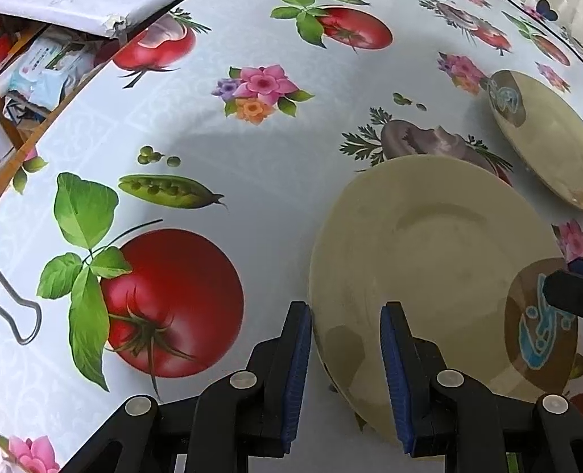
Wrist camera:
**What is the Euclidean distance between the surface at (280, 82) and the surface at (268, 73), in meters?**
Roughly 0.012 metres

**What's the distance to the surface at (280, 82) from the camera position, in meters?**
Roughly 0.209 metres

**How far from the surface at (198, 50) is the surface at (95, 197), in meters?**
Roughly 0.127 metres

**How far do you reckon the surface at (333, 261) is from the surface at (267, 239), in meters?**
Roughly 0.041 metres

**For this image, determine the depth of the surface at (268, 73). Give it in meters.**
Roughly 0.211 metres

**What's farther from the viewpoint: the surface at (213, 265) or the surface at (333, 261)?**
The surface at (213, 265)

